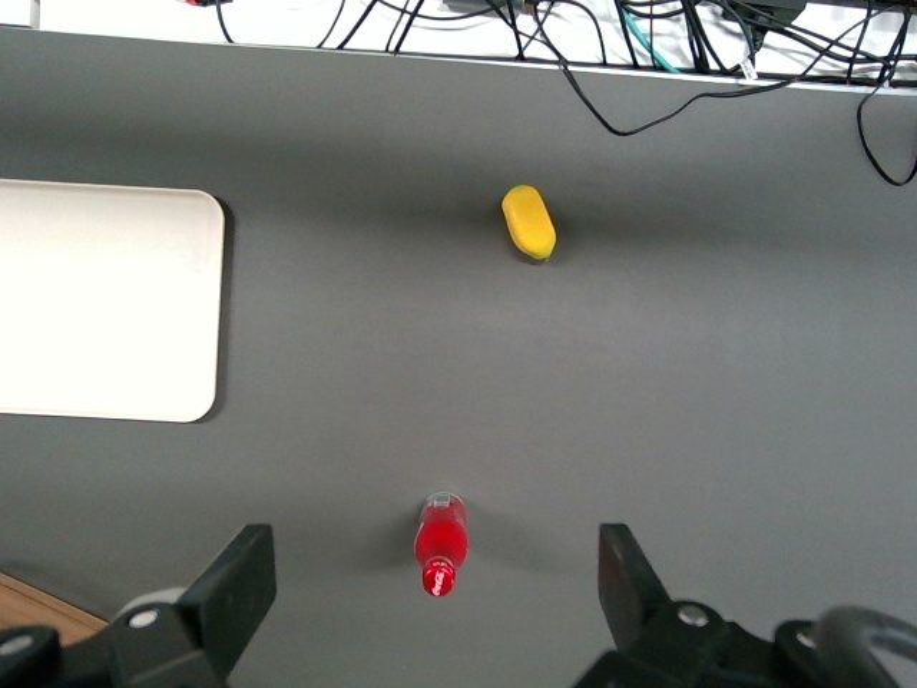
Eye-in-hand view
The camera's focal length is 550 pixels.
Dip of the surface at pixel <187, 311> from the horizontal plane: 0 deg
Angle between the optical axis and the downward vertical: 1 deg
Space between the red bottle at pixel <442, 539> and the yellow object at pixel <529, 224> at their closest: 0.284 m
